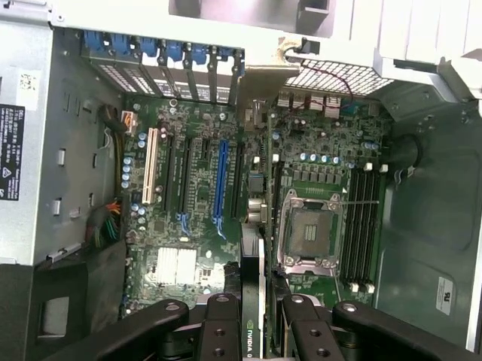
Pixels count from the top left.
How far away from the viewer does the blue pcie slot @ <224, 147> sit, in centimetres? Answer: 35cm
